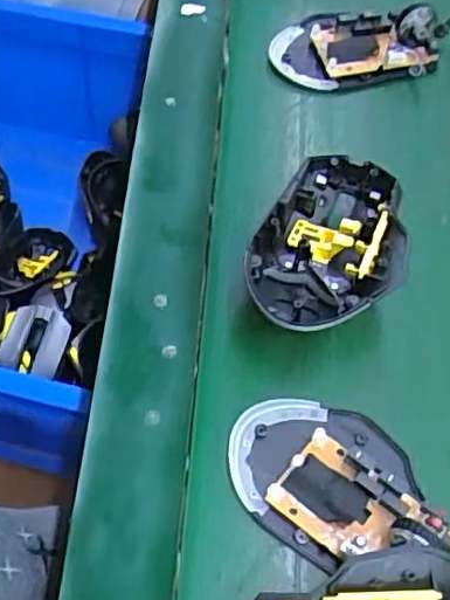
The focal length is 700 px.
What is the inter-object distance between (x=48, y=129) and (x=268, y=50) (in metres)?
0.460

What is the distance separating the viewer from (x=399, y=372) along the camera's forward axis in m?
0.363

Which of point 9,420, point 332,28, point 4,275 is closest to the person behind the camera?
point 332,28

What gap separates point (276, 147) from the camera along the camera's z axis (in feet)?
1.468

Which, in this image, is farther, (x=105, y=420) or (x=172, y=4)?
(x=172, y=4)

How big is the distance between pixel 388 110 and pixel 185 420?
0.250 m

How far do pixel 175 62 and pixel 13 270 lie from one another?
0.335 m

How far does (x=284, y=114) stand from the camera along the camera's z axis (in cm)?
46.4

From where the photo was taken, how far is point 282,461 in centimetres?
33.4

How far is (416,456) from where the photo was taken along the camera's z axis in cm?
34.1

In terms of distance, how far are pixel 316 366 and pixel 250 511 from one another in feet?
0.274

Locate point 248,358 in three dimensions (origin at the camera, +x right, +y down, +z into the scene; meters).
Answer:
(0.012, 0.031, 0.367)

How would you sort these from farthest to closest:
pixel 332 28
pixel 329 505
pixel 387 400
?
pixel 332 28, pixel 387 400, pixel 329 505

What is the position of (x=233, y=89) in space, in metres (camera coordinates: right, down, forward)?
(0.004, -0.137, 0.477)

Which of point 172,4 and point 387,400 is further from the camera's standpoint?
point 172,4

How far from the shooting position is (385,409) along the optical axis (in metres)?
0.352

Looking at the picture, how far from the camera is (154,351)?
0.362 m

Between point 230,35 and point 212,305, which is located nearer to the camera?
point 212,305

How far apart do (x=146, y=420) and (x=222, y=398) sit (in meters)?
0.040

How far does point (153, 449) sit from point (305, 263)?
130 mm

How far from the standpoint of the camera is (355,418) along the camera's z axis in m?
0.349

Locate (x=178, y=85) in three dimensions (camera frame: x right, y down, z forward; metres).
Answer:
(-0.032, -0.139, 0.473)

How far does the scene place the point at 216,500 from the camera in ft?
1.057
